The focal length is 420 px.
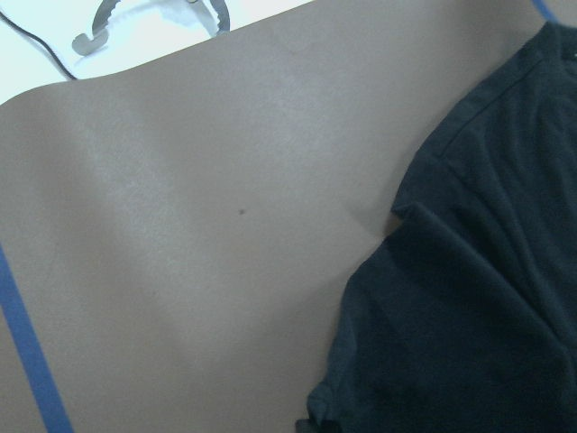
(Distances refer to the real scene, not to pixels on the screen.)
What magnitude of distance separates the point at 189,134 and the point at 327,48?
0.368ft

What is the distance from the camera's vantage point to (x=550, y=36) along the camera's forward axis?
0.965 ft

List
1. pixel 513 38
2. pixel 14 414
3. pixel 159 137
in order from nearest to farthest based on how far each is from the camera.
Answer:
1. pixel 14 414
2. pixel 159 137
3. pixel 513 38

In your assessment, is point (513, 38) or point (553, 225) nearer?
point (553, 225)

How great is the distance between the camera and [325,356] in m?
0.211

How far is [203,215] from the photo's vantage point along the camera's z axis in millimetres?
230

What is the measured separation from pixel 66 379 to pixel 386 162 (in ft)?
0.673

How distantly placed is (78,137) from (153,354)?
12.9 centimetres

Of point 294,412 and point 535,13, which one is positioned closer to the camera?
point 294,412

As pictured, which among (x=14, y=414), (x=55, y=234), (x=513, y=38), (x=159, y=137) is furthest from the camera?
(x=513, y=38)

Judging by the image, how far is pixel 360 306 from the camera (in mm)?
221

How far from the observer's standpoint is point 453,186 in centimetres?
24.8

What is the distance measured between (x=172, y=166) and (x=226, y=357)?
0.109m

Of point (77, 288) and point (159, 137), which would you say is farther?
point (159, 137)

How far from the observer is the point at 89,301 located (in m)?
0.207

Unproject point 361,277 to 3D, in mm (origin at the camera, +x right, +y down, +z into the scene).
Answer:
(39, 32, 227)

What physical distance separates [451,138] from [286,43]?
0.123 meters

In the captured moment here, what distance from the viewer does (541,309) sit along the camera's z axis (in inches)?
8.98

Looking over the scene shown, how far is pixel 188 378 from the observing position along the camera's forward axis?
0.656ft

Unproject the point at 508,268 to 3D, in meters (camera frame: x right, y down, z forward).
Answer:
(0.123, 0.028, 0.234)

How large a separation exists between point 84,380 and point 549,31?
1.189 ft

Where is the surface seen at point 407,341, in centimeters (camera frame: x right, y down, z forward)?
(6.2, 6.3, 21.7)

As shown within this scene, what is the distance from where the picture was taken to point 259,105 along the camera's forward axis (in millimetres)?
260
